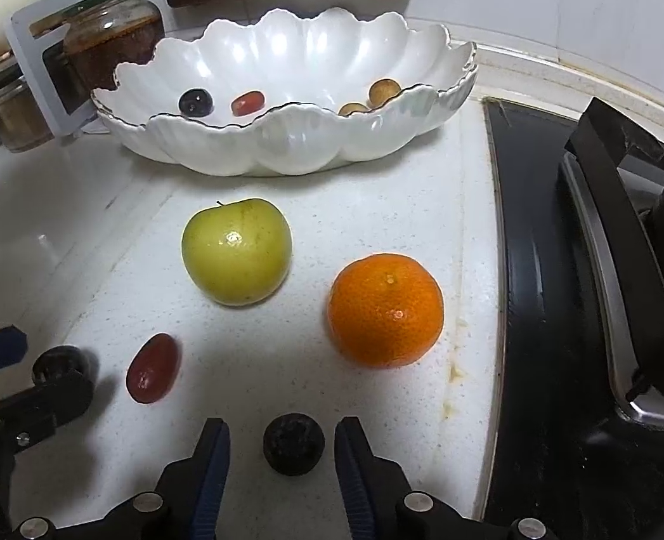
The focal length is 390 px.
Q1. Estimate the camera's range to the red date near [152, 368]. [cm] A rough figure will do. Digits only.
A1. 14

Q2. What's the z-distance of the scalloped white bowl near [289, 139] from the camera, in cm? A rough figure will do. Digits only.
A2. 18

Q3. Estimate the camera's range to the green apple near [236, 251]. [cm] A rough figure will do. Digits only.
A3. 15

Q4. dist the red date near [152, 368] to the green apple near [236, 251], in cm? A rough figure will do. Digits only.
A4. 6

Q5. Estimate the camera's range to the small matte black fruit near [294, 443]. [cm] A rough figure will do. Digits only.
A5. 12

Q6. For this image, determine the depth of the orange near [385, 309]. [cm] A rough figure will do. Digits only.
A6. 14

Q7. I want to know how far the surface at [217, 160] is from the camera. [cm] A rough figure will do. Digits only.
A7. 20

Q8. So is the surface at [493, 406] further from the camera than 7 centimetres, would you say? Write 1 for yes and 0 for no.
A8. 1

